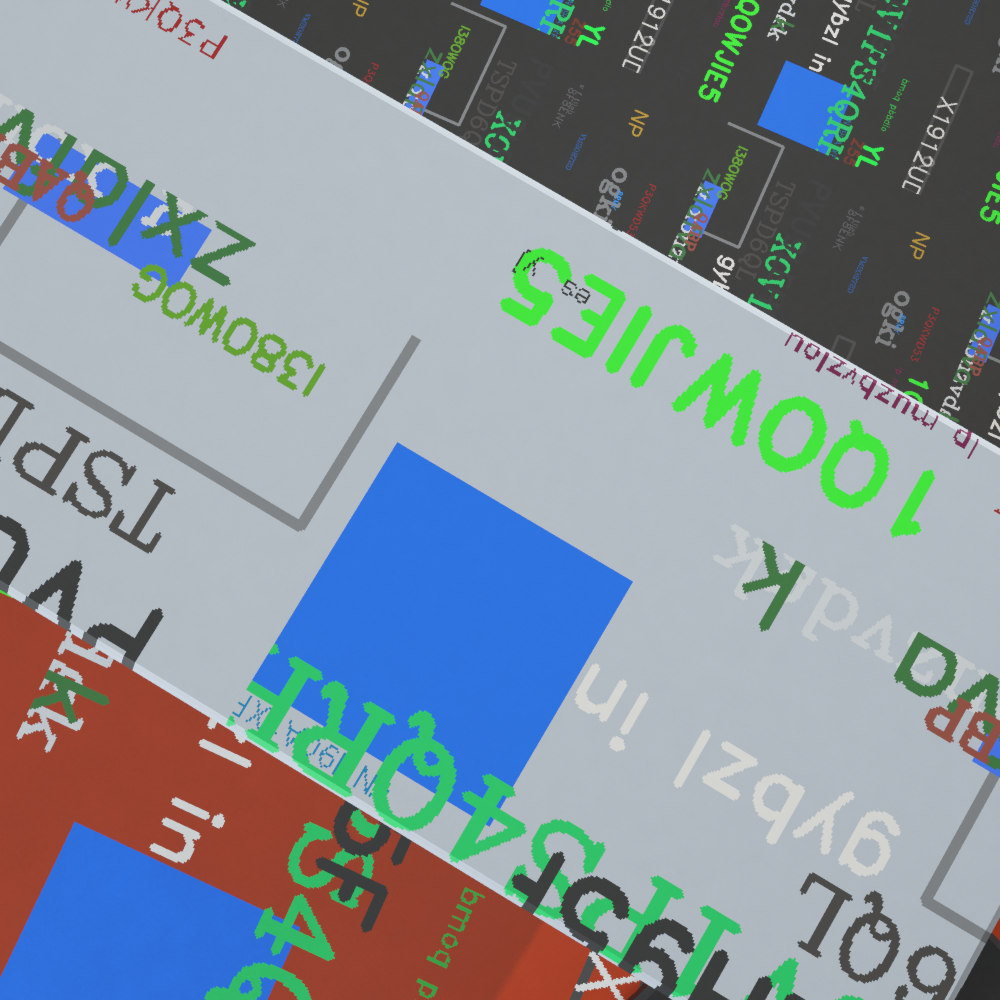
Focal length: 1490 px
[request] I'd like the distance from the camera to pixel (853, 354).
[reply] The estimated depth of pixel (853, 354) from the camera is 114.9 centimeters.
[request] Depth reading at pixel (668, 957)?
[reply] The camera depth at pixel (668, 957) is 12.6 centimeters.
[request] How far apart, point to point, are pixel (853, 354) and pixel (268, 803)?
[reply] Pixel (268, 803) lies at a distance from pixel (853, 354) of about 82.2 centimeters.
[request] Find the distance between pixel (987, 978) and pixel (766, 899).
[reply] Going straight from pixel (987, 978) to pixel (766, 899) covers 32.3 centimeters.
